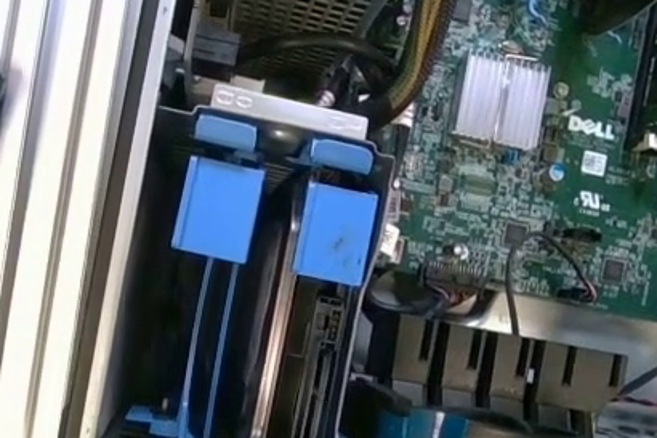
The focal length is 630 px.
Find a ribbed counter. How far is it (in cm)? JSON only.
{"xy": [74, 143], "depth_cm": 32.6}
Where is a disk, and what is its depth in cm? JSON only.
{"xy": [316, 384], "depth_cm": 18.6}
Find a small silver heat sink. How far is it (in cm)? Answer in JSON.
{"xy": [500, 105], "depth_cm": 31.6}
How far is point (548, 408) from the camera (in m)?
0.254
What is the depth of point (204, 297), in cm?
20.1
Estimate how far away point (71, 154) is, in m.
0.326
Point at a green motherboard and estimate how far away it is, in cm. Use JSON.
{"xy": [553, 177], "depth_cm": 32.1}
